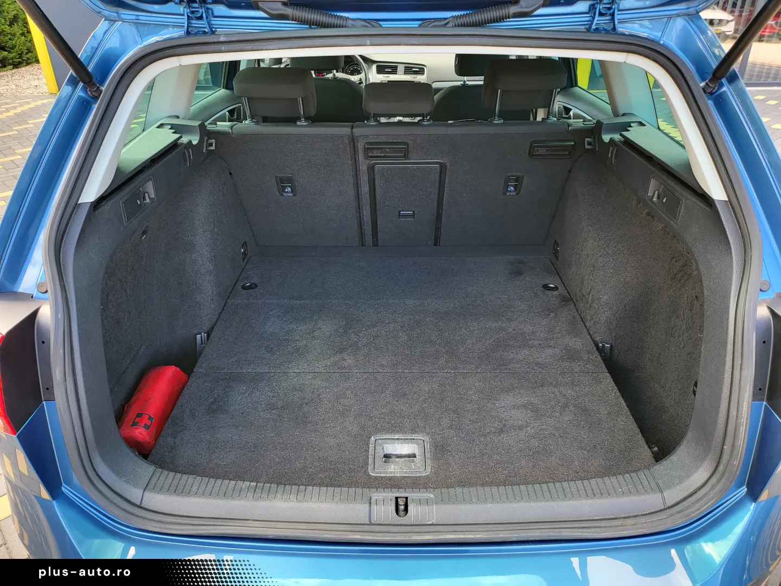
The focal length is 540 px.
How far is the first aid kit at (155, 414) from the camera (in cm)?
120.3
